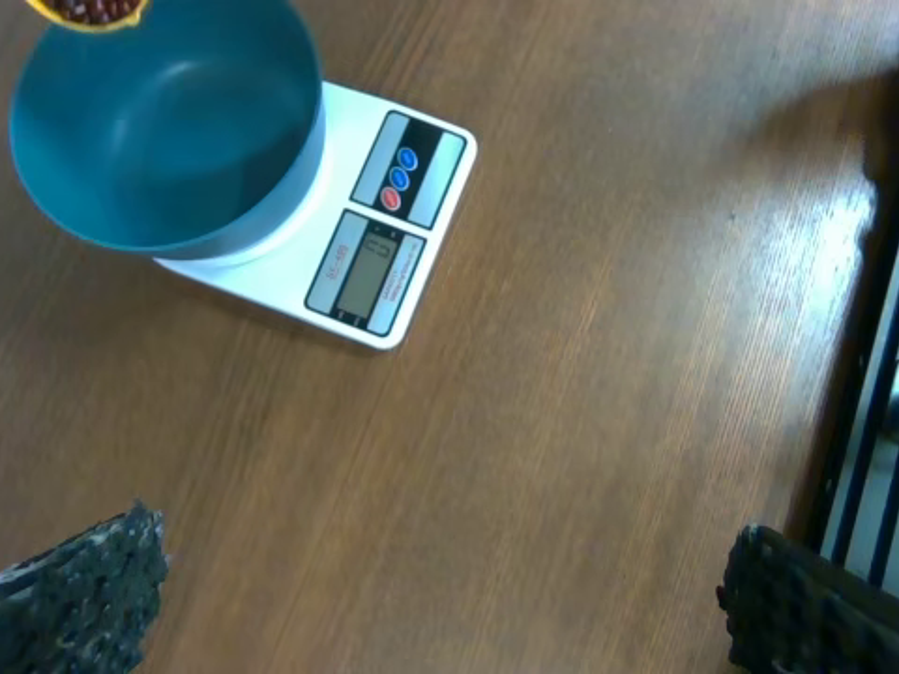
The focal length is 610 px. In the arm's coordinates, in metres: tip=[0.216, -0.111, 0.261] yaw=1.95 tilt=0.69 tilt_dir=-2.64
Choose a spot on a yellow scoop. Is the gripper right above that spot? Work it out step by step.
Yellow scoop: pixel (92, 27)
Where the gripper would land: (498, 498)
Gap right in the image ≈ -0.181 m
Gap up in the image ≈ 0.211 m
Image right, in the arm's axes = (cos(yaw), sin(yaw)) = (cos(1.95), sin(1.95)) = (-0.370, 0.929)
Image up, in the arm's axes = (-sin(yaw), cos(yaw)) = (-0.929, -0.370)
Move = gap right × image right + gap up × image up = -0.181 × (-0.370, 0.929) + 0.211 × (-0.929, -0.370) = (-0.129, -0.246) m
New position = tip + move = (0.216, -0.111) + (-0.129, -0.246) = (0.087, -0.357) m
Length of the move = √((-0.129)² + (-0.246)²) = 0.278 m
Lined up (within 0.02 m)? 0.278 ≥ 0.02, so no
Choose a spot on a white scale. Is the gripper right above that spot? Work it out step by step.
White scale: pixel (338, 270)
Where the gripper would land: (498, 498)
Gap right in the image ≈ -0.097 m
Gap up in the image ≈ 0.135 m
Image right, in the arm's axes = (cos(yaw), sin(yaw)) = (cos(1.95), sin(1.95)) = (-0.370, 0.929)
Image up, in the arm's axes = (-sin(yaw), cos(yaw)) = (-0.929, -0.370)
Move = gap right × image right + gap up × image up = -0.097 × (-0.370, 0.929) + 0.135 × (-0.929, -0.370) = (-0.090, -0.140) m
New position = tip + move = (0.216, -0.111) + (-0.090, -0.140) = (0.126, -0.251) m
Length of the move = √((-0.090)² + (-0.140)²) = 0.166 m
Lined up (within 0.02 m)? 0.166 ≥ 0.02, so no
